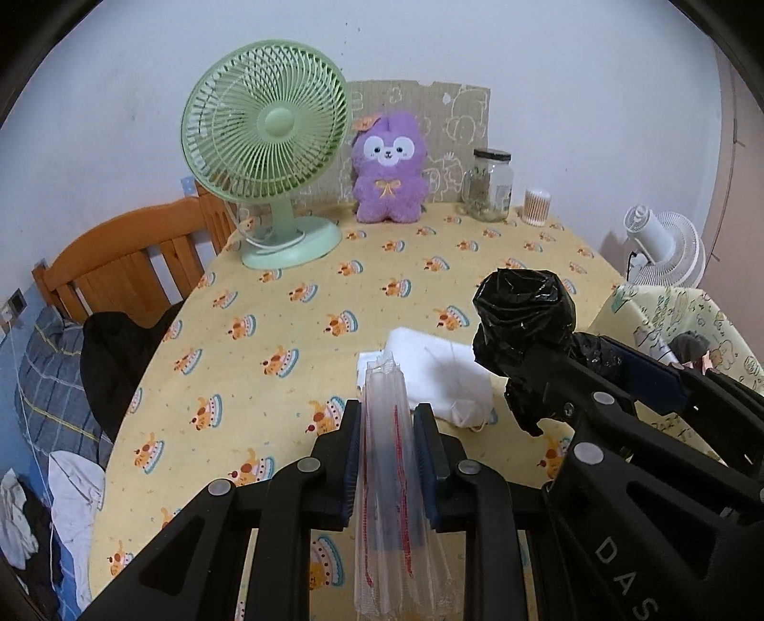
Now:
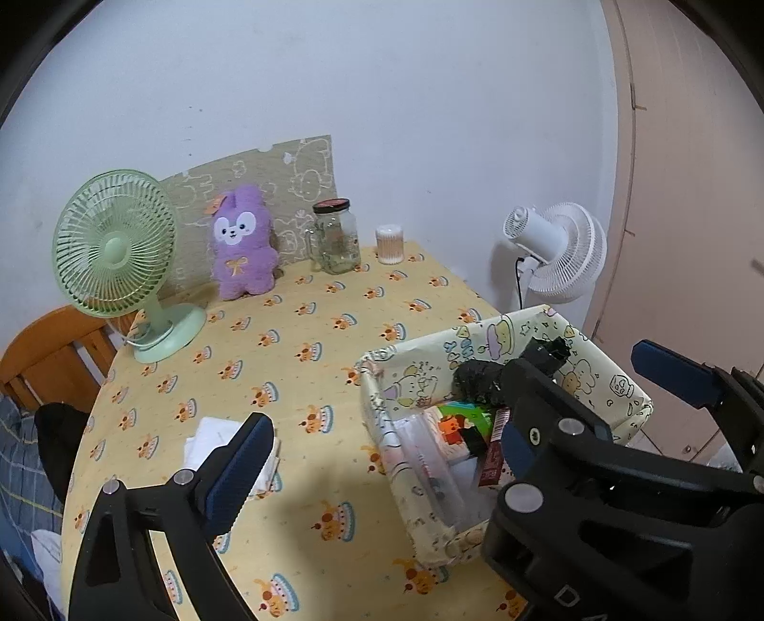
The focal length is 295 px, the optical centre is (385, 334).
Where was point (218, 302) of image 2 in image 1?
[352, 223]
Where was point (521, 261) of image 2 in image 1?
[634, 255]
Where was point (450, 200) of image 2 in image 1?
[581, 182]
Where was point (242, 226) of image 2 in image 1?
[400, 149]
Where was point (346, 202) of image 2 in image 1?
[508, 154]
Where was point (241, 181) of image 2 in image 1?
[395, 108]
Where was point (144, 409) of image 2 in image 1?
[269, 316]
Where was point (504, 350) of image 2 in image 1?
[677, 319]
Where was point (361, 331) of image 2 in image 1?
hidden
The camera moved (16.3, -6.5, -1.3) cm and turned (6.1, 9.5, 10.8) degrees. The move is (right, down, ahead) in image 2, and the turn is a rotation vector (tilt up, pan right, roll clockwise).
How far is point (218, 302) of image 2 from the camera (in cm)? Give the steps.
In image 1: (352, 223)
Lens distortion: too large to triangulate
Estimated depth ≈ 53.2 cm
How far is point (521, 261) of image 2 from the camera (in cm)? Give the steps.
In image 1: (634, 255)
Lens distortion: too large to triangulate
Estimated depth ≈ 68.6 cm
